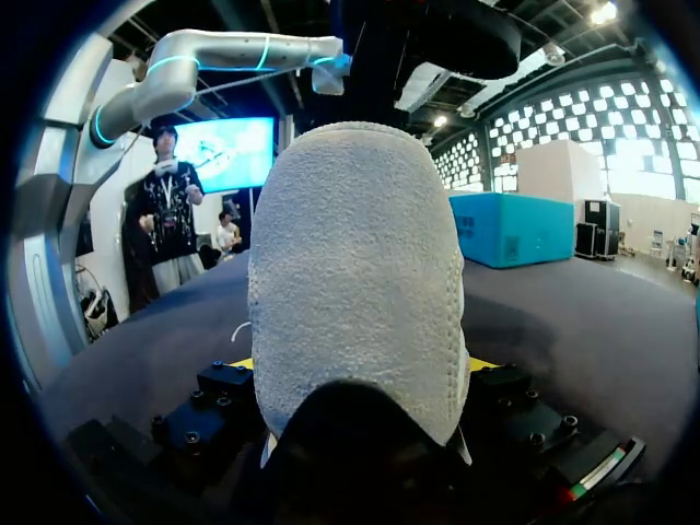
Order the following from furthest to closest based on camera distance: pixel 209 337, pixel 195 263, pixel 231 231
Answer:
pixel 231 231 → pixel 195 263 → pixel 209 337

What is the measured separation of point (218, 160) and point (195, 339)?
1871 mm

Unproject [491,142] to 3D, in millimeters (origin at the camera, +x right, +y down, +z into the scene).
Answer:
(3633, -3629, 5165)

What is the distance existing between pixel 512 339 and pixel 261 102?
22.087 feet

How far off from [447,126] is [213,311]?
319.90 inches

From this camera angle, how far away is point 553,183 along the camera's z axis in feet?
11.655

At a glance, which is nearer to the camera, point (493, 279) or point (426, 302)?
point (426, 302)

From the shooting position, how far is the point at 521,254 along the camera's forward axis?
0.377 m

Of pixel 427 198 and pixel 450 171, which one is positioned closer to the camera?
pixel 427 198

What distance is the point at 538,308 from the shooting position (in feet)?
0.680

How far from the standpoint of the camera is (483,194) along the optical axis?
38.3 centimetres

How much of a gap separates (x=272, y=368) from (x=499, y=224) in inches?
16.51

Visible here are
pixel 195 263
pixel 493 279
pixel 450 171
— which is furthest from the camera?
pixel 450 171

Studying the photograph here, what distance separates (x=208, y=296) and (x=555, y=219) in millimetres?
701

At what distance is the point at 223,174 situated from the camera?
1487 mm

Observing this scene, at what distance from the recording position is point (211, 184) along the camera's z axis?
1450 mm

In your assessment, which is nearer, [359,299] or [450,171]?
[359,299]

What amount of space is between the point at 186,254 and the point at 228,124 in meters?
1.122

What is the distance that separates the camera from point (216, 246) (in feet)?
11.241

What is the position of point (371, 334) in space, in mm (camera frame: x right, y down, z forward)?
(1, 15, 51)

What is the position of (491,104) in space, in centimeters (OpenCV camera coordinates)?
(359.7, -468.2, 456.0)

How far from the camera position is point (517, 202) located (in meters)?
0.350

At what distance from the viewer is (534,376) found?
0.374ft
